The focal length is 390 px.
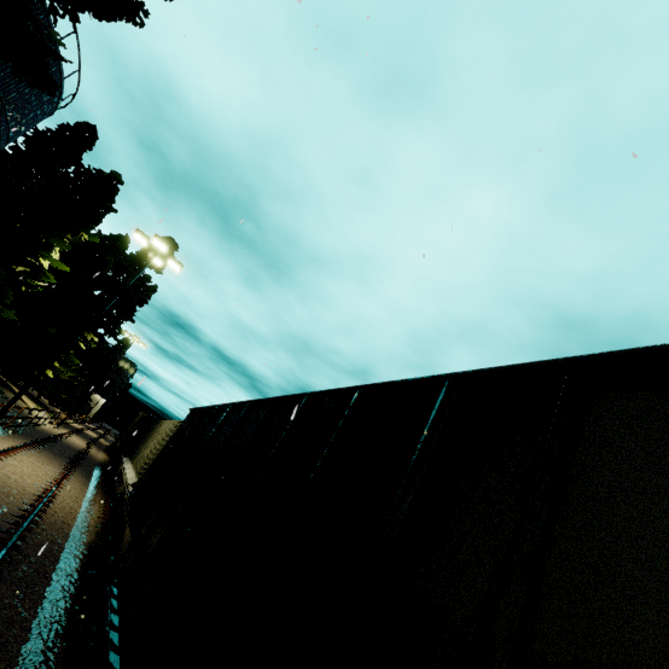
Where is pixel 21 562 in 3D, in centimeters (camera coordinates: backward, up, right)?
(-673, -425, -592)

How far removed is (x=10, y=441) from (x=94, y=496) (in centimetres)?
455

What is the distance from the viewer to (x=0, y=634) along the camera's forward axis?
4747 millimetres

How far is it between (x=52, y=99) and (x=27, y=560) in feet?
66.3

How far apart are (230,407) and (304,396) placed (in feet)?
10.8

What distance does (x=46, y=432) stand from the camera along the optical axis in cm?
2511

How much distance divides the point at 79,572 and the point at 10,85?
59.6ft

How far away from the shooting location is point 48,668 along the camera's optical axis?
186 inches

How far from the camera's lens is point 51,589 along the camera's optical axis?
263 inches

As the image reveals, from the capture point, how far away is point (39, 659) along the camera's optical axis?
4.79 metres

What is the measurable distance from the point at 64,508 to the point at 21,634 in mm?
7755

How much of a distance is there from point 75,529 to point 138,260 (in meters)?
28.5

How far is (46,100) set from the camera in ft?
57.1

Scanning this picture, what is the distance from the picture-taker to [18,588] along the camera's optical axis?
5950mm

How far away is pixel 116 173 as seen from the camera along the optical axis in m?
15.0

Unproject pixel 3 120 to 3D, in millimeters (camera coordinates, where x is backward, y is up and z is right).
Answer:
(-15833, 9017, -14206)

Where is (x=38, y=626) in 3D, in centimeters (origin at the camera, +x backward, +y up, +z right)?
(-545, -442, -456)

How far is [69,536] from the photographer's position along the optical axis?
975 cm
